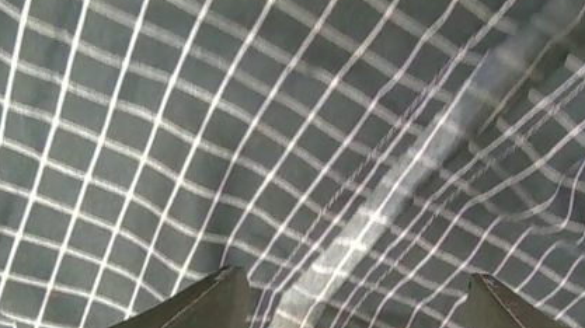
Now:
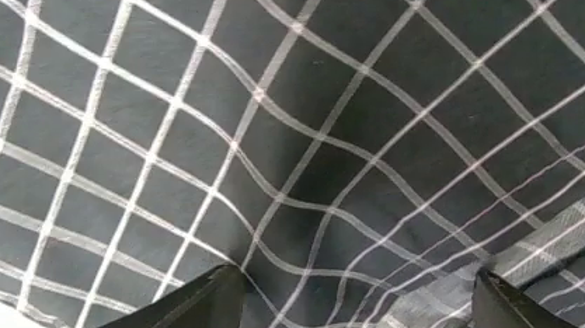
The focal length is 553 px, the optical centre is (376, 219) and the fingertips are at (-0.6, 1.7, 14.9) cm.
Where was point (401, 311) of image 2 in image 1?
[287, 304]
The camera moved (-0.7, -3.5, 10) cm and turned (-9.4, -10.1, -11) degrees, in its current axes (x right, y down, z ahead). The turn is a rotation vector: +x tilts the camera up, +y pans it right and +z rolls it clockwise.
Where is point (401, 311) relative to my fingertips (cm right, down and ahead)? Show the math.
In image 1: (287, 304)
Lens distortion: small
Corrected for the turn = (287, 304) rotated by (9.4, 10.1, 11) degrees = (380, 204)
Parallax in y = 204 − 311 = -107 px
Pixels from centre = 204 − 219 = -15 px
Depth = (focal length × move down − pixels from centre × move ahead) / parallax = (553 × (-3.5) − (-15) × 10) / (-107) = (-1935.5 − (-150)) / (-107) = -1785.5 / (-107) = 16.7 cm
Right of the camera = (x − centre x) × depth / focal length = (401 − 376) × 16.7 / 553 = 0.8 cm
Down from the camera = (y − centre y) × depth / focal length = (311 − 219) × 16.7 / 553 = 2.8 cm
From the fingertips = (right, down, depth) − fingertips = (0.8, 2.8, 16.7) − (-0.6, 1.7, 14.9) = (1.4, 1.1, 1.8) cm
Is that point where the fingertips would close? no
